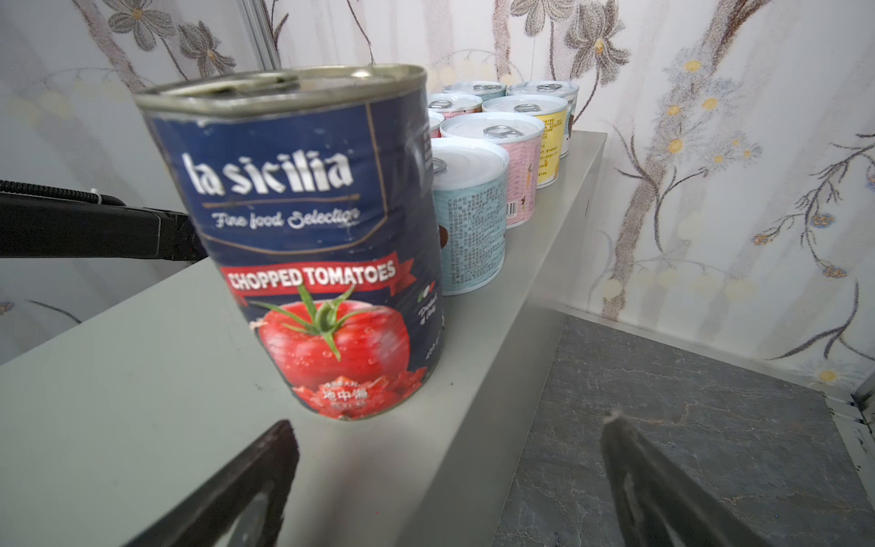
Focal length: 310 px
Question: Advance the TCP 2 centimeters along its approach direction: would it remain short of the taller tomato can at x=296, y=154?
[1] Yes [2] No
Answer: 2

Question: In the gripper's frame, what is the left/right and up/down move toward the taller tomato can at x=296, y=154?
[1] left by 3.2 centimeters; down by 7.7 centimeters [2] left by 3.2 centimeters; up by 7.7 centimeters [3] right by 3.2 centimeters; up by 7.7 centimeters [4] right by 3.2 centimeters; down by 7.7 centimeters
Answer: 2

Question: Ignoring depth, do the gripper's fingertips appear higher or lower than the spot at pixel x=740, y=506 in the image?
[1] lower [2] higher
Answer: 2

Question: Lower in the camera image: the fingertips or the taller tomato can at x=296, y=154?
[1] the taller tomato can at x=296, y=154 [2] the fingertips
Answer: 2

